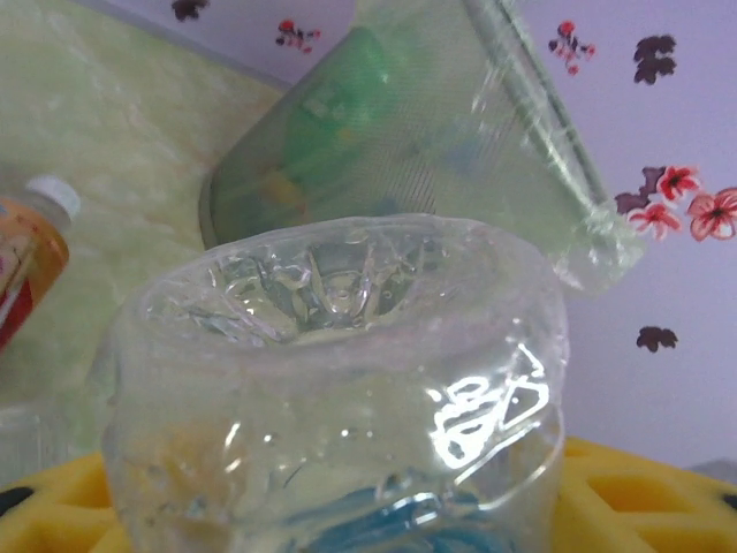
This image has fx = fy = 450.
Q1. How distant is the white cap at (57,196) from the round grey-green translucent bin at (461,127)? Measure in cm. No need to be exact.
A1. About 24cm

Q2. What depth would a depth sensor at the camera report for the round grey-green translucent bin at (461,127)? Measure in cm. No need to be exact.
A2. About 25cm

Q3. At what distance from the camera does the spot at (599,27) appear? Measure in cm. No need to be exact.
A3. About 56cm

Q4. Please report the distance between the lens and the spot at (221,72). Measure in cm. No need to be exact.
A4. About 51cm

